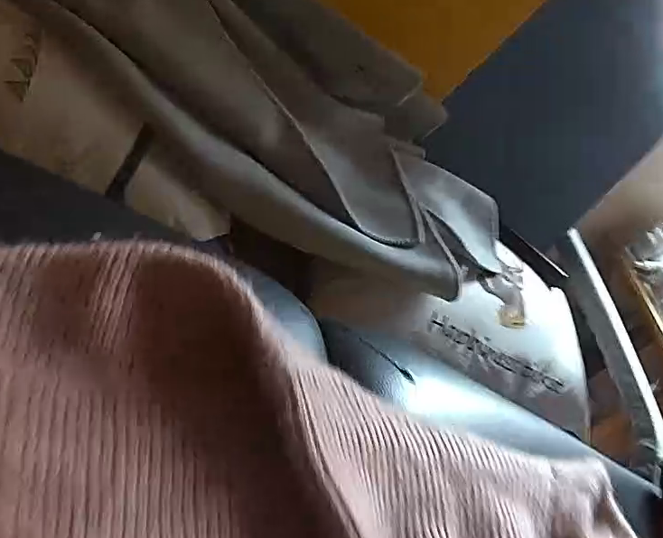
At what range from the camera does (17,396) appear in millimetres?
133

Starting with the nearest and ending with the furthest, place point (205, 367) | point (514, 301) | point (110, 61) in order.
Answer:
point (205, 367) < point (110, 61) < point (514, 301)

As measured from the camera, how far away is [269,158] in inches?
19.50

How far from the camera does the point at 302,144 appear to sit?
51.3cm

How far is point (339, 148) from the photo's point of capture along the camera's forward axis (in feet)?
1.921

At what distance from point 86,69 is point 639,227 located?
1.335 m

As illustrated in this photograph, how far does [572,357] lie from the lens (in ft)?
2.490

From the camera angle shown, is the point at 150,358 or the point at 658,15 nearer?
the point at 150,358

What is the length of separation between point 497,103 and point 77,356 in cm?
73.0

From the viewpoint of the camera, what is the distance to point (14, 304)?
14.6 centimetres

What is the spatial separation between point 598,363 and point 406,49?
57.7cm

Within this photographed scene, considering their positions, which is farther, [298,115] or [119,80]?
[298,115]

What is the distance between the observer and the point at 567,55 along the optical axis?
742mm

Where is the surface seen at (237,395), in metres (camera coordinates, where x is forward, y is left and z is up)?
(0.173, 0.031, -0.039)

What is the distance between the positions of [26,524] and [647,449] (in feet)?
2.542

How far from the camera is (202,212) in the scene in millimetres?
454

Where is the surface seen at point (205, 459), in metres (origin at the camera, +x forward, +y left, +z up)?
(0.157, 0.039, -0.055)

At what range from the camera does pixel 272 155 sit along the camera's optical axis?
49.6 cm

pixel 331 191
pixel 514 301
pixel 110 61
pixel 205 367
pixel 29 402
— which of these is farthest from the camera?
pixel 514 301

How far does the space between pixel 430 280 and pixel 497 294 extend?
166 millimetres

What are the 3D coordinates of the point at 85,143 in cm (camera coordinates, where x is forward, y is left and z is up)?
(39.6, 19.1, 10.7)

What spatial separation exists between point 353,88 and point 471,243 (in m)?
0.231

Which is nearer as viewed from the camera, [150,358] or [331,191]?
[150,358]
